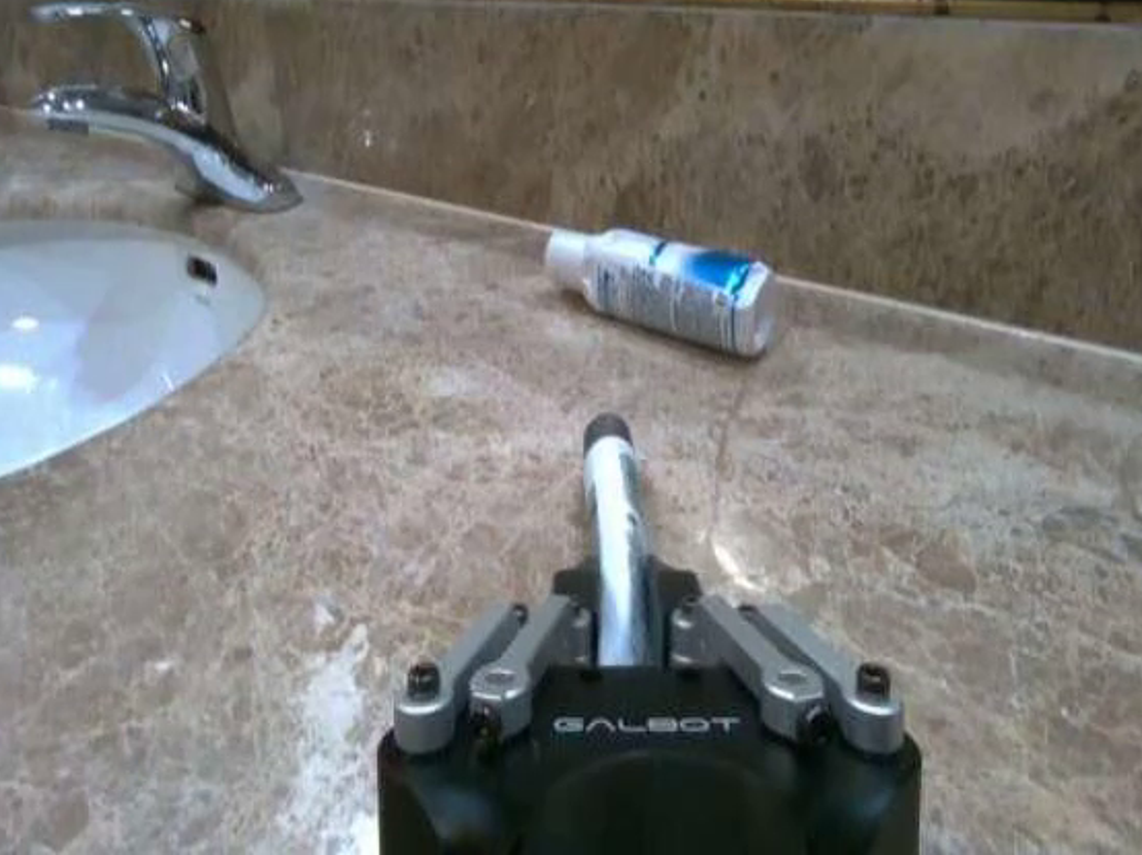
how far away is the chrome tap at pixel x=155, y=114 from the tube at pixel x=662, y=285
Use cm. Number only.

43.9

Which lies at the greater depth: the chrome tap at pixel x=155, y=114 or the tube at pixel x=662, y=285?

chrome tap

